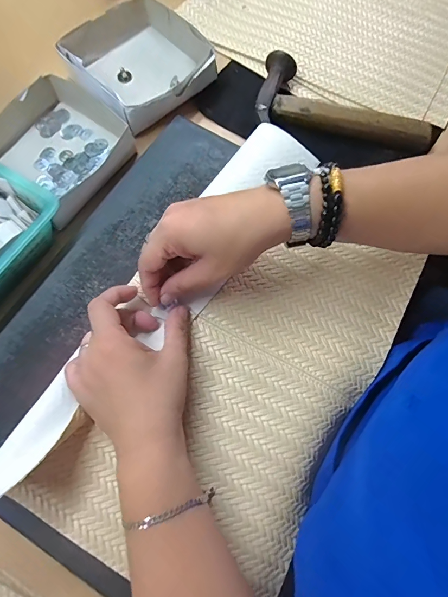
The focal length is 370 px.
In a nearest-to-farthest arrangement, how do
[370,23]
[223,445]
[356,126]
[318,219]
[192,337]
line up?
[318,219] < [223,445] < [192,337] < [356,126] < [370,23]

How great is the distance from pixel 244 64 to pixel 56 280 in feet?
1.162

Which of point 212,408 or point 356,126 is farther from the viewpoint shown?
point 356,126

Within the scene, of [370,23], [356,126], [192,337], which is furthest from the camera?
[370,23]

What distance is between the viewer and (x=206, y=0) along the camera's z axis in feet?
1.629

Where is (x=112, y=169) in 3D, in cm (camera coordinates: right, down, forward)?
(-12.3, -14.1, 41.7)

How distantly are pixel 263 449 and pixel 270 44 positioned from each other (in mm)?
478

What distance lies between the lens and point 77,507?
29.2 cm

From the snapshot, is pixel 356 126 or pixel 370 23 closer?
pixel 356 126

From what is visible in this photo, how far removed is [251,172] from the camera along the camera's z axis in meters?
0.360

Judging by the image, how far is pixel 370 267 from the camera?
1.181 ft

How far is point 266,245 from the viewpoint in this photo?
0.287m

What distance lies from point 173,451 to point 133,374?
0.202 ft

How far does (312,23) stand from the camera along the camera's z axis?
48.8 cm

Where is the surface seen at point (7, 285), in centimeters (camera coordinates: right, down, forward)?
(-20.6, -1.2, 36.1)

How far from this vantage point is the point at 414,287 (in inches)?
13.87

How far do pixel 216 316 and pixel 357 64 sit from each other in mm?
373

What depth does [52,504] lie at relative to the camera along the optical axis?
0.960 feet

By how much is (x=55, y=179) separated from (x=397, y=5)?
49.3 cm

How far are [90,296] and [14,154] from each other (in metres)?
0.210

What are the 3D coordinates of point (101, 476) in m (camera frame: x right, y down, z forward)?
(-0.098, 0.143, 0.299)

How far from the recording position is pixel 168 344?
30.4cm

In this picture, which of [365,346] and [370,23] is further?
[370,23]
